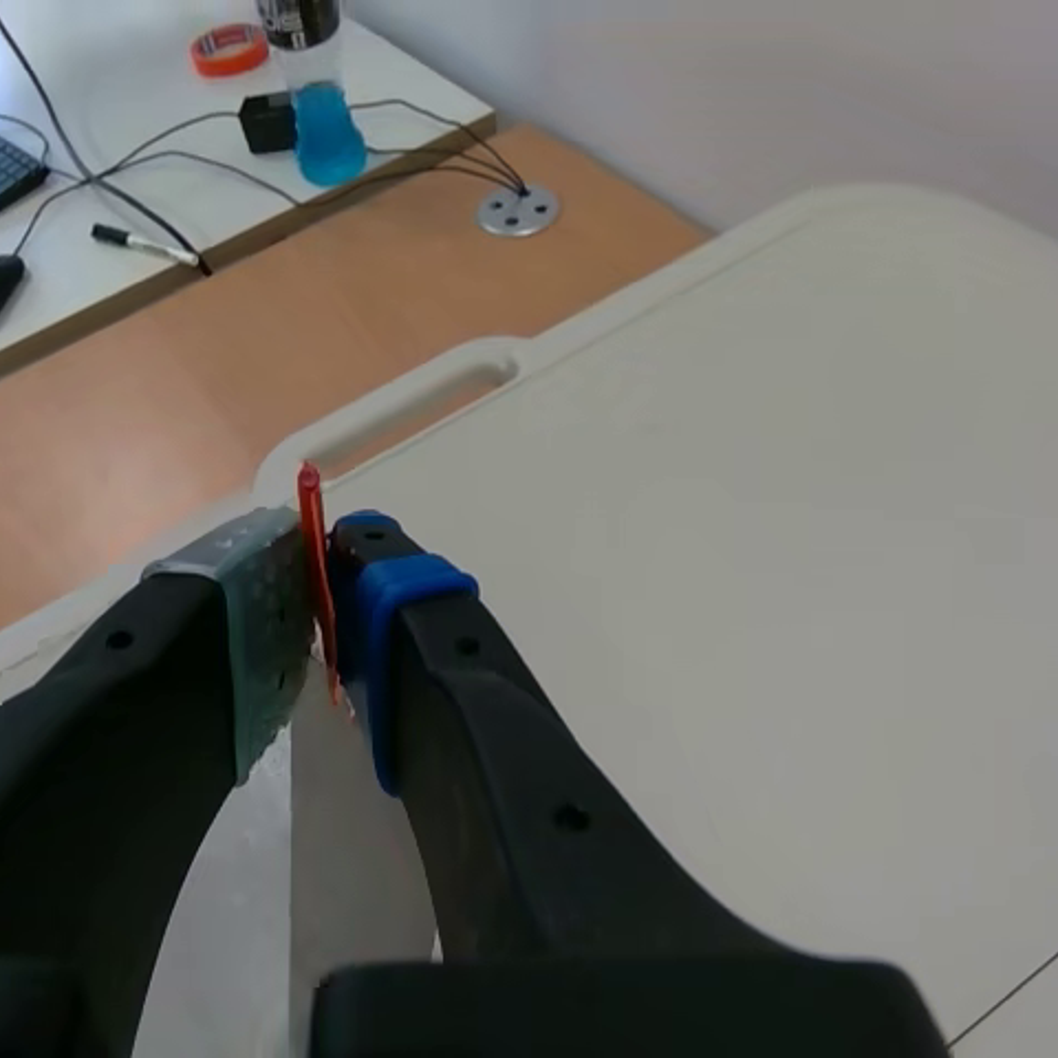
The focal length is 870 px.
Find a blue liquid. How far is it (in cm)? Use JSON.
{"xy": [329, 137], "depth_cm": 83.0}
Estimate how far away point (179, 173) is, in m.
0.899
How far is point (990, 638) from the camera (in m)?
0.273
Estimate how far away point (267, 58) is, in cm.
101.8
